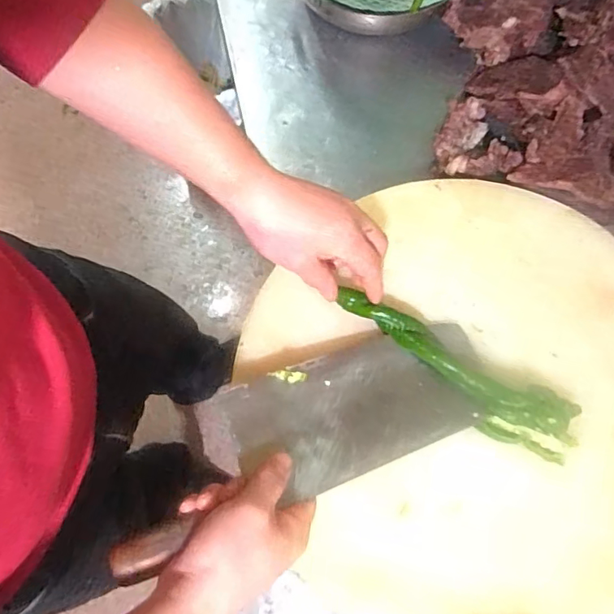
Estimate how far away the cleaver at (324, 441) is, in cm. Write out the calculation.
Opposite edges: (110, 562), (474, 408)
Physical size: about 32.3 cm
Size in pixels = sqrt((474 - 110)^2 + (562 - 408)^2) = 395 px
Focal length: about 540 px
Distance = focal length * physical size / size in pixels = 540 * 32.3 / 395 = 44.2 cm
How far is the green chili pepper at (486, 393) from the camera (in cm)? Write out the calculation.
Opposite edges: (337, 302), (568, 426)
Physical size: about 23.1 cm
Size in pixels = sqrt((568 - 337)^2 + (426 - 302)^2) = 262 px
Distance = focal length * physical size / size in pixels = 540 * 23.1 / 262 = 47.6 cm
